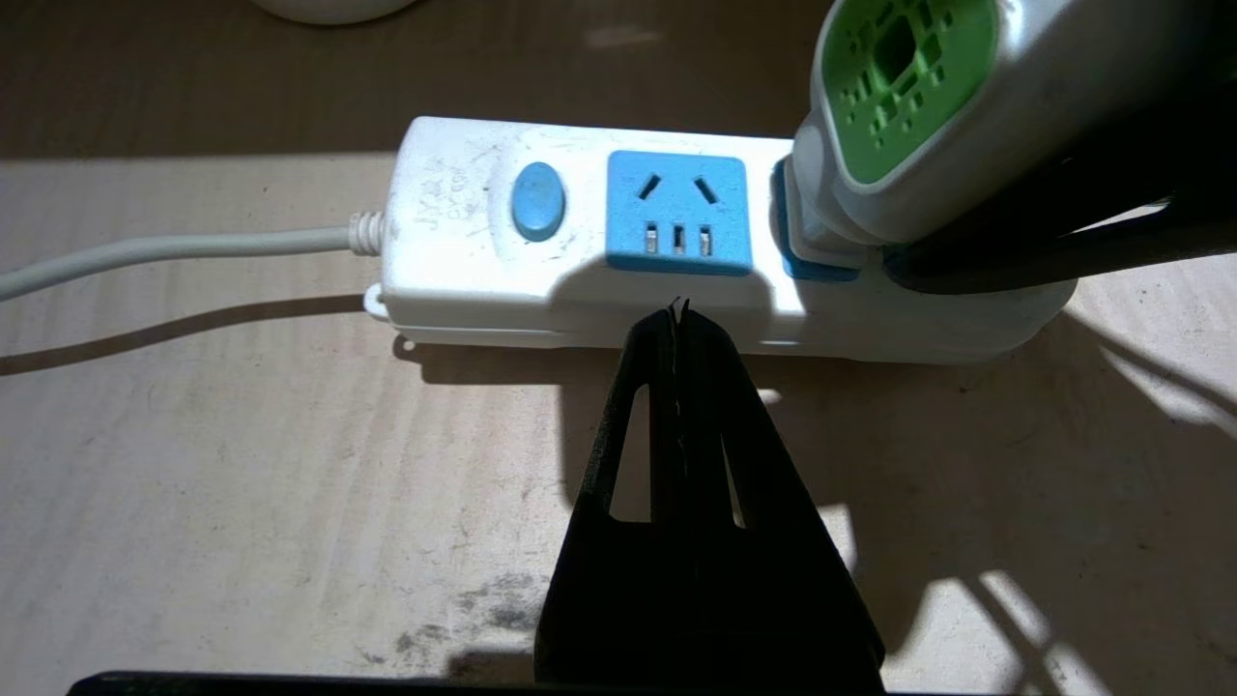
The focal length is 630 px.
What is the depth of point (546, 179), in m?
0.135
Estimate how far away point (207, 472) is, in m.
0.168
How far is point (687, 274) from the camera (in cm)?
13.5
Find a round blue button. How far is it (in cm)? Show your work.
Location: (538, 200)
Opposite edges: (537, 162), (537, 241)
Span in the image = 241 - 162 = 79 px
Physical span ≈ 1.8 cm
Depth = focal length · physical span / span in the image = 630 · 1.8 / 79 = 14.4 cm
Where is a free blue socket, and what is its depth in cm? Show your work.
Location: (677, 212)
Opposite edges: (606, 209), (748, 216)
Span in the image = √((748 - 606)² + (216 - 209)²) = 142 px
Physical span ≈ 3.0 cm
Depth = focal length · physical span / span in the image = 630 · 3.0 / 142 = 13.3 cm
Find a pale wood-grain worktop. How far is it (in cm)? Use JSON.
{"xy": [290, 483], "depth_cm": 16.7}
